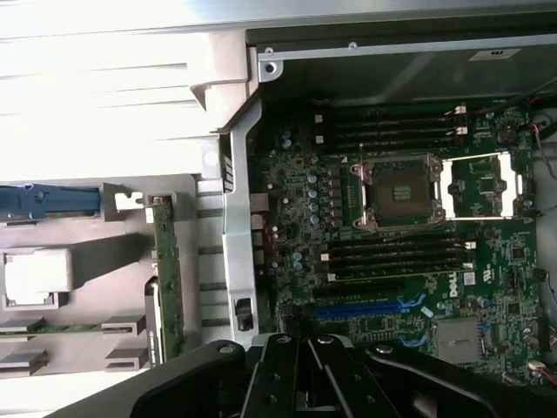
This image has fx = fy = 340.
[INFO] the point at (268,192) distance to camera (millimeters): 351
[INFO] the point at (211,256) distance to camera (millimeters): 370
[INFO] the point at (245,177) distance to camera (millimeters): 217
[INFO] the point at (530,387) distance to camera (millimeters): 362
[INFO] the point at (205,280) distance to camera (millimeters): 370
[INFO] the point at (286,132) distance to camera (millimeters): 344
